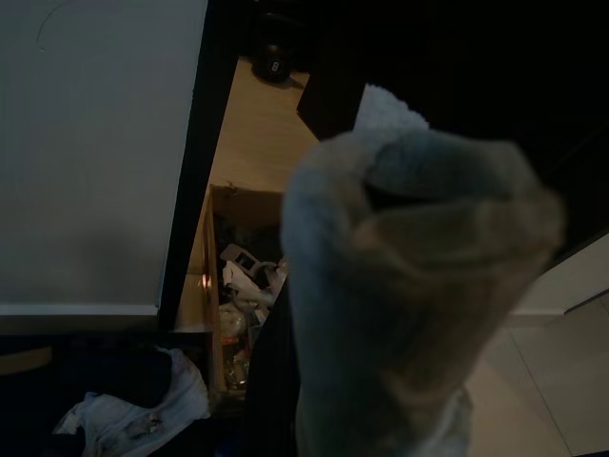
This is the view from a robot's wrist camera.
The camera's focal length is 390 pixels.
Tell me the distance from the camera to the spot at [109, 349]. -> 67.4 cm
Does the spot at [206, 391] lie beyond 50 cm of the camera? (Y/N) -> Y
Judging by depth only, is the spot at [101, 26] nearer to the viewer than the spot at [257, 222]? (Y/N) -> Y
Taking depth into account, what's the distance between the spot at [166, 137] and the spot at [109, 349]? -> 46.1 cm
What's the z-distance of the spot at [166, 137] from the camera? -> 39.4 cm
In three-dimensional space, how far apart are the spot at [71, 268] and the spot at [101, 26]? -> 38.0 cm
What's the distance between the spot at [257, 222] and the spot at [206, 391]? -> 38.0 cm
